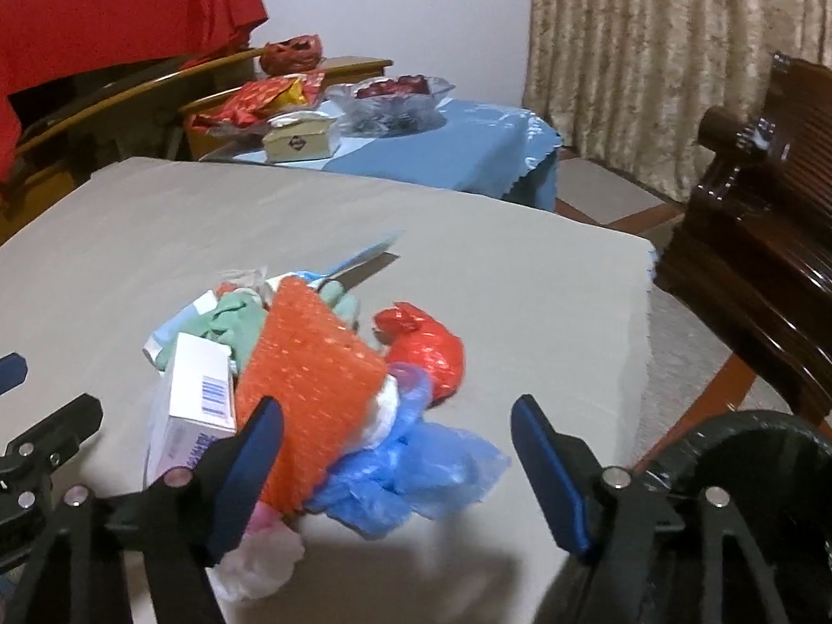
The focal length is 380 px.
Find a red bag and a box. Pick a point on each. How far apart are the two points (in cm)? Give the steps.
Red bag: pixel (427, 352), depth ≈ 23.9 cm
Box: pixel (197, 396), depth ≈ 15.3 cm
Gap in the image plane ≈ 11.0 cm
Depth gap = 23.9 − 15.3 = 8.6 cm
Distance = √(gap in the image plane² + depth gap²) = √(11.0² + 8.6²) = 14.0 cm
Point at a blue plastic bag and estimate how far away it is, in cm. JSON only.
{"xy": [416, 471], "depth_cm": 17.2}
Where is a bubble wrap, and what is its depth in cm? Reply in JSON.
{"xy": [308, 391], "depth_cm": 14.0}
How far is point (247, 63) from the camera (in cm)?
126.2
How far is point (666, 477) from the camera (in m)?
0.16
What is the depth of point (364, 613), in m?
0.15
